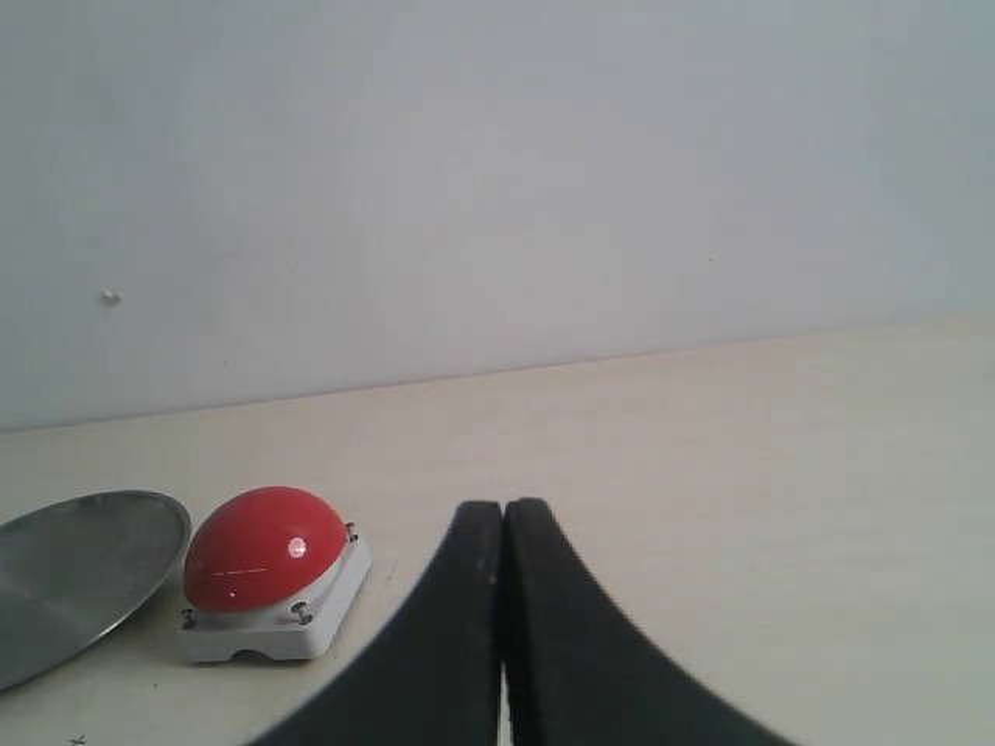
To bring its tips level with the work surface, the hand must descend 21.6cm.
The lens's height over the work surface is 29.3cm.
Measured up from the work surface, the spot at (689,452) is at 0.0cm.
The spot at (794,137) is 17.1cm above the work surface.
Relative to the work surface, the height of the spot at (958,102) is 17.8cm.
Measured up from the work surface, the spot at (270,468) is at 0.0cm.
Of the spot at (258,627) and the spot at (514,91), the spot at (258,627) is lower.
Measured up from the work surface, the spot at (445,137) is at 21.6cm.
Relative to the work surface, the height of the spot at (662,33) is 26.4cm.
